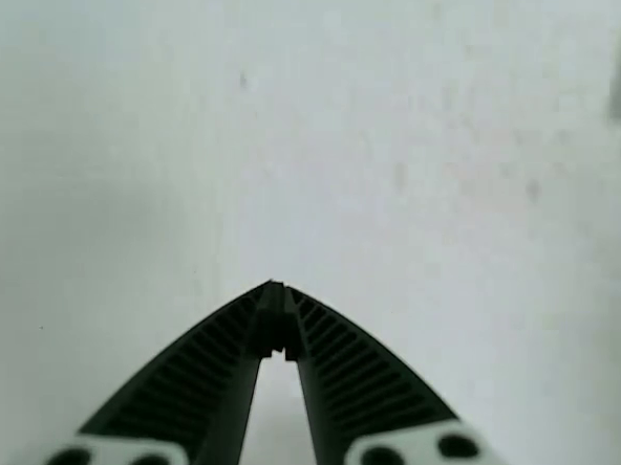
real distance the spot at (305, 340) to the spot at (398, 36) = 21.1 cm.
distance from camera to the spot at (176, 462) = 7.2 cm.
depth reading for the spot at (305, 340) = 10.6 cm.
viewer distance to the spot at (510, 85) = 25.4 cm.
